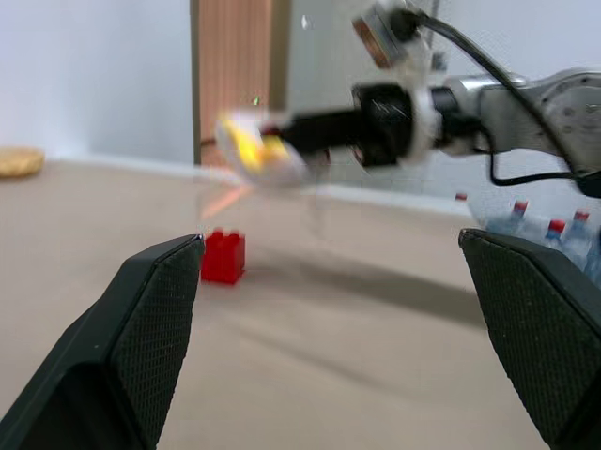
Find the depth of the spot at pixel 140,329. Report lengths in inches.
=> Approximately 2.5 inches.
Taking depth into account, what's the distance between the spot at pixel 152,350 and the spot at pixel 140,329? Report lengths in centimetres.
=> Straight line: 0.6 centimetres.
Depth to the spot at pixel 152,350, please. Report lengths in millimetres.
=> It's about 68 millimetres away.
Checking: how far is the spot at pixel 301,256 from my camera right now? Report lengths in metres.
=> I'd estimate 0.385 metres.
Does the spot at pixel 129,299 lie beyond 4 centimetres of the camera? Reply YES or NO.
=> YES
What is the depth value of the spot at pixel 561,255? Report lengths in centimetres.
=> Maybe 7.5 centimetres.
